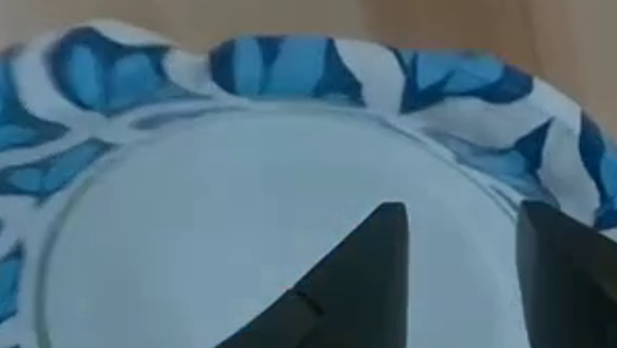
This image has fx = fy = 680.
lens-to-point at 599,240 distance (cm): 8
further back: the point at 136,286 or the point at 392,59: point at 136,286
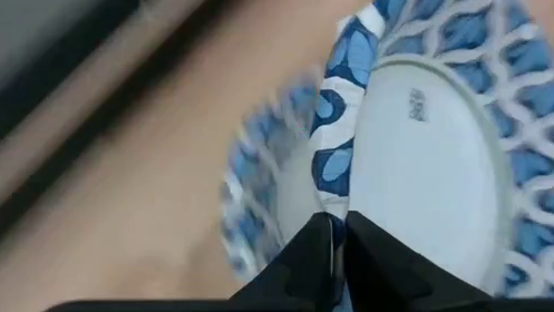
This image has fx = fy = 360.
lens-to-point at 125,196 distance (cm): 25
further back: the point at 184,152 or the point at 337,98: point at 184,152
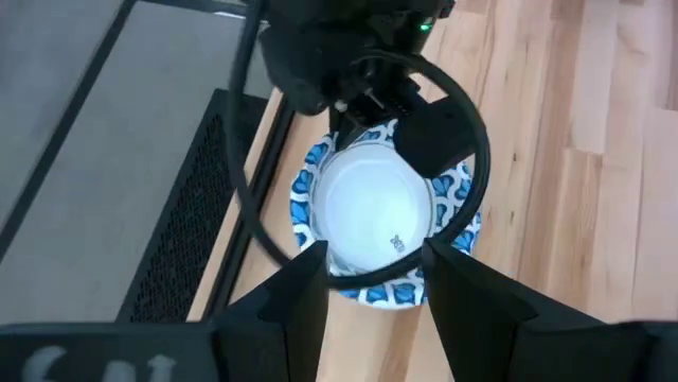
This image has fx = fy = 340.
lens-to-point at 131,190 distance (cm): 147
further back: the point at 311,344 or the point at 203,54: point at 203,54
